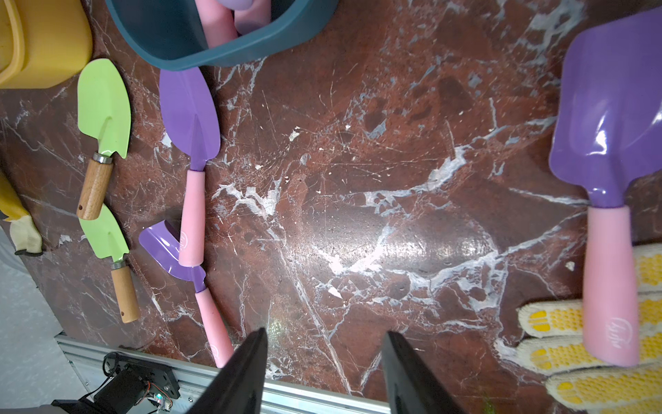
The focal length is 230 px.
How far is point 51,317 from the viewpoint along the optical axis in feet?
1.86

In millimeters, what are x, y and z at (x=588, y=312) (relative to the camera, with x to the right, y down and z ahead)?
(188, 69, 165)

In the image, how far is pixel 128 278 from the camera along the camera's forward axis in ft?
1.20

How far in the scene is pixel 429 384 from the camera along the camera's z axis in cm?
6.5

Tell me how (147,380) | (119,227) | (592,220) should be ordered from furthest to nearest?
(147,380) > (119,227) > (592,220)

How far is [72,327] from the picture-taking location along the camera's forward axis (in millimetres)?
532

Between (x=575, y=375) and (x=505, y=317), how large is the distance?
0.07m

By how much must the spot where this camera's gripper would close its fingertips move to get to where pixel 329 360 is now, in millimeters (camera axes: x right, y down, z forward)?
(6, 130, 200)

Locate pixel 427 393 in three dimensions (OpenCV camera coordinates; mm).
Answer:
(28, 46, 62)

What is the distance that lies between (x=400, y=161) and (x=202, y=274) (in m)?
0.28

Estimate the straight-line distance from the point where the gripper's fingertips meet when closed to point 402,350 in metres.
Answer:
0.03

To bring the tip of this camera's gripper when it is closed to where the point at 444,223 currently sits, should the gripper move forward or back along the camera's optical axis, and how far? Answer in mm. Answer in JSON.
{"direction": "forward", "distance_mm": 103}

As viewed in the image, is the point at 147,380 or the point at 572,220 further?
the point at 147,380

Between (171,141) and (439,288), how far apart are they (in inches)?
12.55

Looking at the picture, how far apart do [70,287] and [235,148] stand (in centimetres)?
52.1

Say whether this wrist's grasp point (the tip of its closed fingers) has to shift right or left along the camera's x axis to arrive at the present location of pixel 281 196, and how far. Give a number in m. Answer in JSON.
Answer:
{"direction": "left", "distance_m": 0.045}

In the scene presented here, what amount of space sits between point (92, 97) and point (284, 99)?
248 millimetres

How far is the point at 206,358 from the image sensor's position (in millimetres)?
389

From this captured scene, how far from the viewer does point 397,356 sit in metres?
0.08

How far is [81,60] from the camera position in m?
0.25

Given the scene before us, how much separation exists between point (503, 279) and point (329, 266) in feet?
0.51

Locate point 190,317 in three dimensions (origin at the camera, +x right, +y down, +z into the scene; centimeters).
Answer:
(-20.9, 16.1, 36.7)

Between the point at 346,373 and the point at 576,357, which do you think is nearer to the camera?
the point at 576,357

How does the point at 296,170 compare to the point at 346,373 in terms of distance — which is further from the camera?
the point at 346,373

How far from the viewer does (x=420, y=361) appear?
0.247 feet

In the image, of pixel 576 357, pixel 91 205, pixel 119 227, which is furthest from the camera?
pixel 119 227

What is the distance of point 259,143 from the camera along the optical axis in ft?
0.75
